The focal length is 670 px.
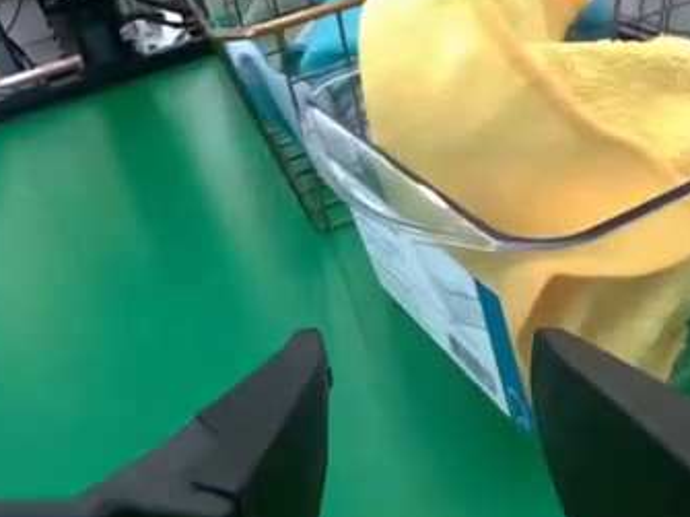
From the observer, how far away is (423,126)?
0.676 feet

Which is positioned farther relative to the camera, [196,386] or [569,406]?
[196,386]

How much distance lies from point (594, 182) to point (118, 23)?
1.915ft

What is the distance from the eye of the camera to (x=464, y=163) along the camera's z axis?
0.679 ft

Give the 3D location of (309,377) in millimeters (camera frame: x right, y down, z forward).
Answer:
(-4, 15, 85)

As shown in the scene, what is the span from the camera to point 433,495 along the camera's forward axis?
23.1cm

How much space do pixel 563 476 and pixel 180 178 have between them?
42.0 centimetres

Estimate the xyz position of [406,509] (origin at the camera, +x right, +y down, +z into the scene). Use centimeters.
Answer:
(2.2, 8.7, 23.0)

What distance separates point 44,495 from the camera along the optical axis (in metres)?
0.273

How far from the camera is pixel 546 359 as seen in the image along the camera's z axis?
97mm

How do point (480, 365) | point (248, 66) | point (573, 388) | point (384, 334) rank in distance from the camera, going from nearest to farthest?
point (573, 388)
point (480, 365)
point (384, 334)
point (248, 66)

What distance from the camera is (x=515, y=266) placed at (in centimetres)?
19.5

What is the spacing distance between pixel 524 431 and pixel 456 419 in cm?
2.7

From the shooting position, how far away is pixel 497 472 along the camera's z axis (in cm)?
23.3

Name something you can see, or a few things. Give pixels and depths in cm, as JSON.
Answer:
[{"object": "yellow towel", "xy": [573, 116], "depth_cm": 20.4}, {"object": "label", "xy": [452, 309], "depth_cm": 22.9}]

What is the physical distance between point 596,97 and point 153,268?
0.850 feet

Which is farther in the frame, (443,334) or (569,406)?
(443,334)

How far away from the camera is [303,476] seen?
0.267ft
